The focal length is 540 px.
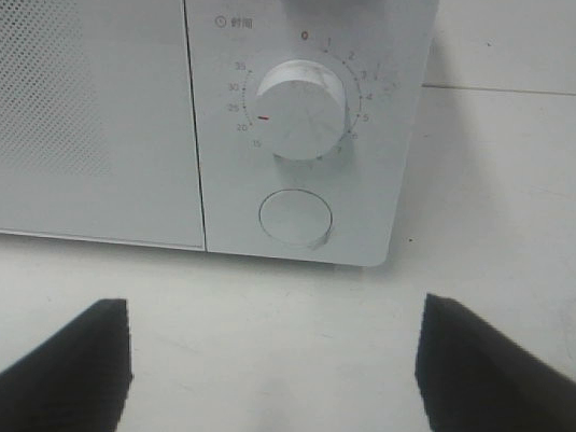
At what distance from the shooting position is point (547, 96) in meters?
0.478

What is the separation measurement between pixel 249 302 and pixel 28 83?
14.7 centimetres

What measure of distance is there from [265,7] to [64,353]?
0.152m

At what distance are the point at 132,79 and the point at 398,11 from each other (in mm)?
112

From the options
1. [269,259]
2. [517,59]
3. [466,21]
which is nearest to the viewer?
[269,259]

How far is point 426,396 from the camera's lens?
117 millimetres

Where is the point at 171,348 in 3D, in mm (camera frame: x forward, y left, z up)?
(256, 55, -63)

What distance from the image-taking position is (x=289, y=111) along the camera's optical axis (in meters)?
0.207

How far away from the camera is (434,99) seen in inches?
18.35

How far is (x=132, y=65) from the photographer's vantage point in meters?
0.222

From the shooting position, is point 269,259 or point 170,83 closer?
point 170,83

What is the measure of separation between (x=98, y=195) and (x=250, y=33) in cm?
11.9

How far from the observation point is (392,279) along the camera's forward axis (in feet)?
0.974

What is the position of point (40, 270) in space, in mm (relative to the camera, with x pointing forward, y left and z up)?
(291, 135, -30)

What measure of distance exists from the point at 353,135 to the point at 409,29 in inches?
1.93

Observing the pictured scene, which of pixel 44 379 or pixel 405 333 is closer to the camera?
pixel 44 379

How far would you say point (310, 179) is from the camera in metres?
0.247

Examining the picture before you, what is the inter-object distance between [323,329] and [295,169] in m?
0.082

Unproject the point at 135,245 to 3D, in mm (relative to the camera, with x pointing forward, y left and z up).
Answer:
(309, 88, -17)

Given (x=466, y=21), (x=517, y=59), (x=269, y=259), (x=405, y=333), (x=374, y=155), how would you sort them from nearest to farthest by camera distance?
(x=374, y=155) < (x=405, y=333) < (x=269, y=259) < (x=517, y=59) < (x=466, y=21)

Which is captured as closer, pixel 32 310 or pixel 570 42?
pixel 32 310

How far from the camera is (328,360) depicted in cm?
25.5

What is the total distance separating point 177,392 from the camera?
9.39 inches
